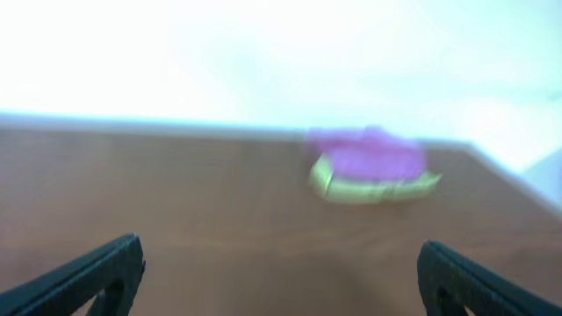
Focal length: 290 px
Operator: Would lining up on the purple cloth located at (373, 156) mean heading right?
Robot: yes
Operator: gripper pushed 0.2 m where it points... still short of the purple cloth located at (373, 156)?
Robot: yes
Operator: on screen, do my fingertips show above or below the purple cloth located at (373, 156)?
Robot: below
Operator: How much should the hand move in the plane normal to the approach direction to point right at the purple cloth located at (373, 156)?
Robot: right 0.166 m, down 0.139 m
